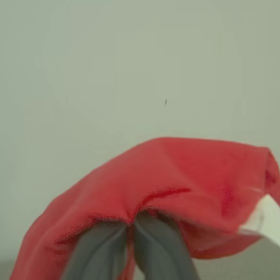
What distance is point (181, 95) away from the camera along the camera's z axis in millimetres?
449

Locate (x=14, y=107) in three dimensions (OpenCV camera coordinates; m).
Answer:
(-0.150, -0.040, 0.391)

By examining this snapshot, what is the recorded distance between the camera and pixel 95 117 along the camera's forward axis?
42.9 centimetres

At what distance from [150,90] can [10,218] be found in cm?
26.8

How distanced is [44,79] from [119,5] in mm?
119

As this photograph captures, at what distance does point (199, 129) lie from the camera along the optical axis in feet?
1.574

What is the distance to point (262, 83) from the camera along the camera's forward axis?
476 mm

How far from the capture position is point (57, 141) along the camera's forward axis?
1.407ft

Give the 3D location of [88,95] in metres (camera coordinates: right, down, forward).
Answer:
(-0.063, -0.056, 0.412)

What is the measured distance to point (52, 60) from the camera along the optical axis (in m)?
0.381

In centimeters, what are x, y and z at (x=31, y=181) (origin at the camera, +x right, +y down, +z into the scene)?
(-14.9, 5.7, 44.4)

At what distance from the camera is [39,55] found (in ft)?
1.225

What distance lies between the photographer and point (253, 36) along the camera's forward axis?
44.3 cm

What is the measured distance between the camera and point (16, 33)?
1.168ft

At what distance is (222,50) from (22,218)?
0.357 m
